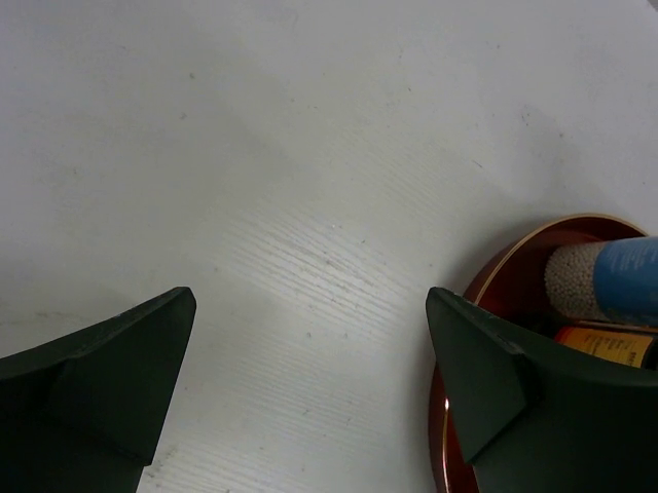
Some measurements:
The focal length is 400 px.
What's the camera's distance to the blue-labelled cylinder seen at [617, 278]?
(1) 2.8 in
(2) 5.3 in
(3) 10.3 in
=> 3
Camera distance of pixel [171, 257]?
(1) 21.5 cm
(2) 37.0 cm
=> 1
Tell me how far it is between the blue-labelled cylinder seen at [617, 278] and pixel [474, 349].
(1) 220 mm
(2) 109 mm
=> 1
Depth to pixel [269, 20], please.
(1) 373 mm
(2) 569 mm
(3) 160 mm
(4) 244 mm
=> 4
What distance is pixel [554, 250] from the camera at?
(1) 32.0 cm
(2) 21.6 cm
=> 1
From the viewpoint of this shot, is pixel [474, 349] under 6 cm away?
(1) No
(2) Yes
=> 1
